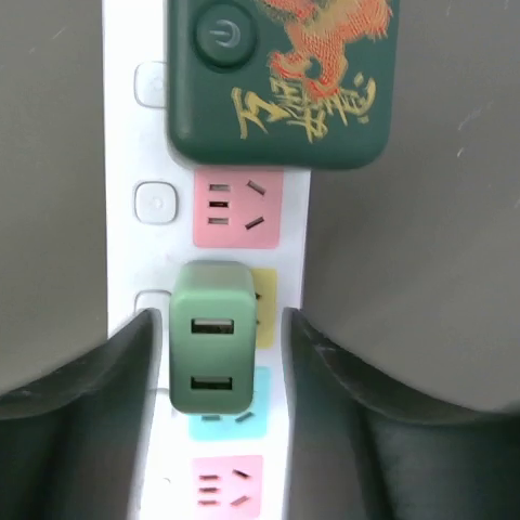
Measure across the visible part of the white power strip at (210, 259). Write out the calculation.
True size ≈ 7.5 cm
Edge pixels: (109, 261), (304, 258)
Size in the image = √((304 − 109)² + (261 − 258)²) = 195 px
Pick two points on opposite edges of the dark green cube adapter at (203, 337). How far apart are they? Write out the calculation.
True size ≈ 2.4 cm
Edge pixels: (169, 337), (255, 337)
Size in the image = 255 − 169 = 86 px
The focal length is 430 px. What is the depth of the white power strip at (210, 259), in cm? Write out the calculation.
Depth = focal length × true size ÷ size in the image = 430 × 7.5 ÷ 195 = 16.5 cm
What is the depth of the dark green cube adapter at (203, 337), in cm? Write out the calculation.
Depth = focal length × true size ÷ size in the image = 430 × 2.4 ÷ 86 = 12.0 cm
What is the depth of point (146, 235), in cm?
16.0
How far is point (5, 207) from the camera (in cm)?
17.9
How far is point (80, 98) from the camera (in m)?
0.173
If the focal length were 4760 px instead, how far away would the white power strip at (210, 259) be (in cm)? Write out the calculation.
Depth = focal length × true size ÷ size in the image = 4760 × 7.5 ÷ 195 = 183.1 cm
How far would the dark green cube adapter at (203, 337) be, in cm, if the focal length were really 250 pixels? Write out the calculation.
Depth = focal length × true size ÷ size in the image = 250 × 2.4 ÷ 86 = 7.0 cm
